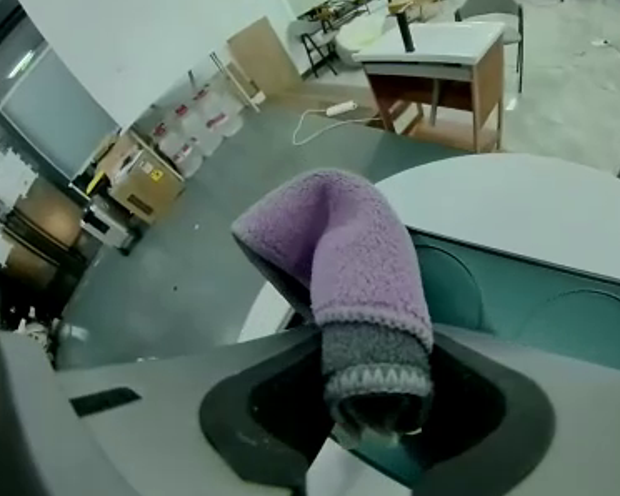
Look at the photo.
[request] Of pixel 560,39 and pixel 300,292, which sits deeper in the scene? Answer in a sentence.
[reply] Given pixel 560,39 and pixel 300,292, the farther one from the lens is pixel 560,39.
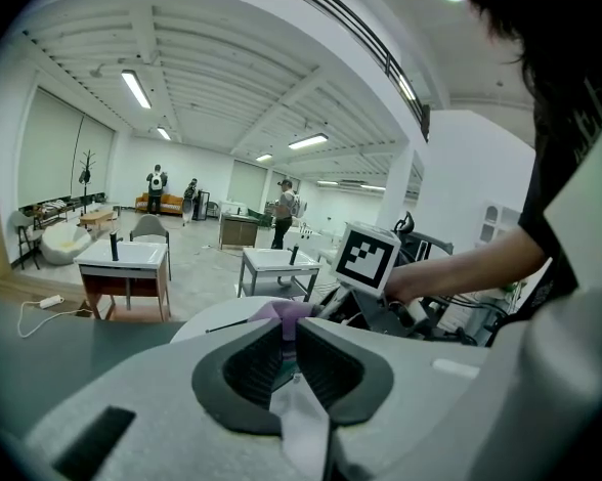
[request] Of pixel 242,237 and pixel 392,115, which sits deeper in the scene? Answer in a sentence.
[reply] Given pixel 242,237 and pixel 392,115, the farther one from the lens is pixel 242,237.
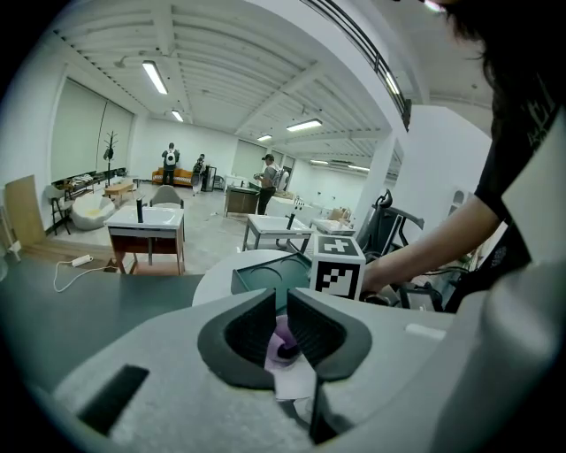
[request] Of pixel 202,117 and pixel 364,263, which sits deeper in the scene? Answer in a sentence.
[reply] Given pixel 202,117 and pixel 364,263, the farther one from the lens is pixel 202,117.
